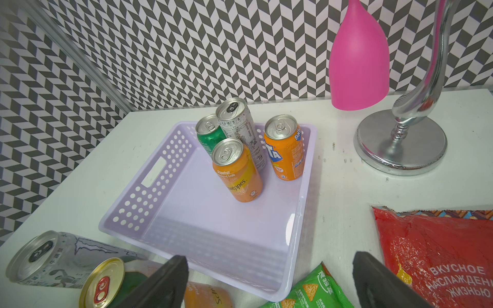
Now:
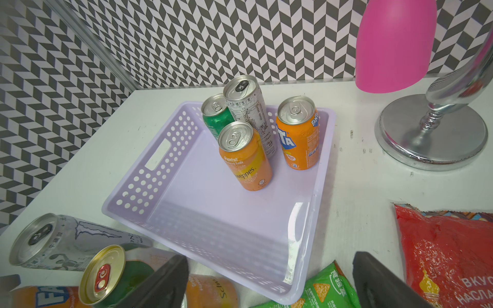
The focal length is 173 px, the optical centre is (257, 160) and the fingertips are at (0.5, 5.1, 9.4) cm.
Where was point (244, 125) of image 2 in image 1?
[235, 141]
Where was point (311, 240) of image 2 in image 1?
[297, 243]
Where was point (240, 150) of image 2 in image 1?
[231, 163]
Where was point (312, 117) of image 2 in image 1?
[295, 132]
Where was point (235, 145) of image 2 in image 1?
[227, 159]
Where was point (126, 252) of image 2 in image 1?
[125, 263]
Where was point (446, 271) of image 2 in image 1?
[417, 263]
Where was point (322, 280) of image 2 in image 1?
[310, 281]
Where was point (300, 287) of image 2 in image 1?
[288, 286]
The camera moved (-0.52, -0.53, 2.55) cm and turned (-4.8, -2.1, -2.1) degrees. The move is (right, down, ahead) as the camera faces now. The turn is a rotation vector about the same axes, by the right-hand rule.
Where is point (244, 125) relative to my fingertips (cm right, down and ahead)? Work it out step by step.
Match in image 1: (235, 141)
Lens distortion: small
Without the rotation = (235, 141) rotated by (4.8, 2.1, 2.1) degrees = (242, 126)
Disparity in x = 242 - 244 = -2 px, too small to triangulate
Estimated depth: about 25.7 cm
Right of the camera: about -2.0 cm
Down from the camera: about -4.9 cm
From the fingertips = (right, down, depth) - fingertips = (-2.0, -4.9, 25.7) - (0.5, 5.1, 9.4) = (-2.5, -10.0, 16.3) cm
Would closing now pinch that exact spot? no
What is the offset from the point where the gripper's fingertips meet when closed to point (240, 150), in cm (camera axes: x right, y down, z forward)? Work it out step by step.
Match in image 1: (231, 163)
Lens distortion: small
Without the rotation = (231, 163) rotated by (4.8, 2.1, 2.1) degrees = (238, 148)
Disparity in x = 238 - 240 = -2 px, too small to triangulate
Estimated depth: about 23.8 cm
Right of the camera: about -2.5 cm
Down from the camera: about -1.4 cm
From the fingertips = (right, down, depth) - fingertips = (-2.5, -1.4, 23.8) - (0.5, 5.1, 9.4) = (-3.0, -6.5, 14.4) cm
Would closing now pinch that exact spot? no
